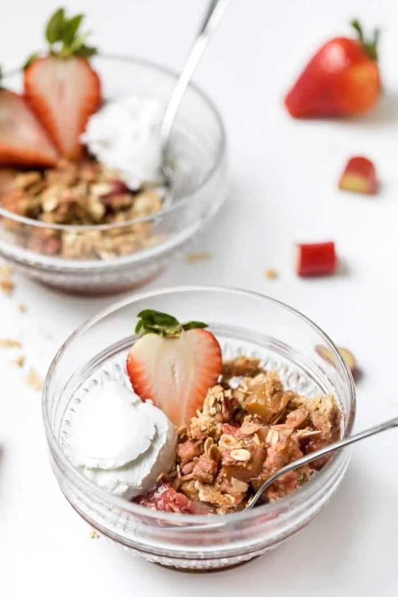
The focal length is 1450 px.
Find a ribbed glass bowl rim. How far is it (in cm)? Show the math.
Location: (175, 516)
Endpoints: (46, 432), (354, 399)
Size in the image = √((354 − 46)² + (432 − 399)²) = 310 px
Real size ≈ 11.0 cm
Distance = focal length × real size / size in the image = 1450 × 11.0 / 310 = 51.5 cm
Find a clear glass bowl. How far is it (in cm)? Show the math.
Location: (236, 338)
Endpoints: (100, 532), (293, 310)
Size in the image = √((293 − 100)² + (532 − 310)²) = 294 px
Real size ≈ 11.4 cm
Distance = focal length × real size / size in the image = 1450 × 11.4 / 294 = 56.2 cm
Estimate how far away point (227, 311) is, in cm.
59.6
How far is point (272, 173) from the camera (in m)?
0.726
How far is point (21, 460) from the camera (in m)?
0.580
